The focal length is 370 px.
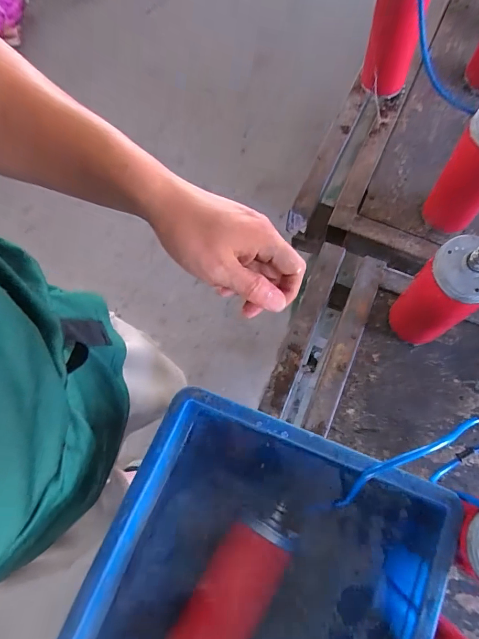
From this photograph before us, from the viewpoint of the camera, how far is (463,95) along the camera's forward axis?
632mm

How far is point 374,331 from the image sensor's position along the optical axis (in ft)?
1.692

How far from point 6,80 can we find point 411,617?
53.5 centimetres

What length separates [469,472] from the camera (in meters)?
0.435

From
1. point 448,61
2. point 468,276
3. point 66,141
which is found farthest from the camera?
point 448,61

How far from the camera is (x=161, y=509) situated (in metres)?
0.384

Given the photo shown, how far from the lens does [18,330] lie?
0.283m

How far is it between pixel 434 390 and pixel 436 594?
0.267m

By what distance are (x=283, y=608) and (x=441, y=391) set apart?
13.39 inches

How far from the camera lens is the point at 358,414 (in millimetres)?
479

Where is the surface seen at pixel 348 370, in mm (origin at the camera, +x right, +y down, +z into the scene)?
(158, 74, 502)

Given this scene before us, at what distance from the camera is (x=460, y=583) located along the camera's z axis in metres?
0.395

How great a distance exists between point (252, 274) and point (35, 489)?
24.5 cm

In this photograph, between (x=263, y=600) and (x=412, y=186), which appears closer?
(x=263, y=600)

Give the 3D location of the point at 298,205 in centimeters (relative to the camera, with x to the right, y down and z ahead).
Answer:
(10.4, -18.3, 62.6)

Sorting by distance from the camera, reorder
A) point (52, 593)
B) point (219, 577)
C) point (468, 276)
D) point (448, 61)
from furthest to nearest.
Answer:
point (52, 593) → point (448, 61) → point (219, 577) → point (468, 276)

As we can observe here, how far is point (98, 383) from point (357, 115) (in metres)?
0.594

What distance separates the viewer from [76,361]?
1.174 ft

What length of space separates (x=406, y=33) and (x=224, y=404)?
0.624 metres

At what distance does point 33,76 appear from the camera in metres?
0.310

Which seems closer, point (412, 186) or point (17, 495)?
point (17, 495)

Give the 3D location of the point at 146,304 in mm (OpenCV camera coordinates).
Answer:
(-326, -42, 1408)

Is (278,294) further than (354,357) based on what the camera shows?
No
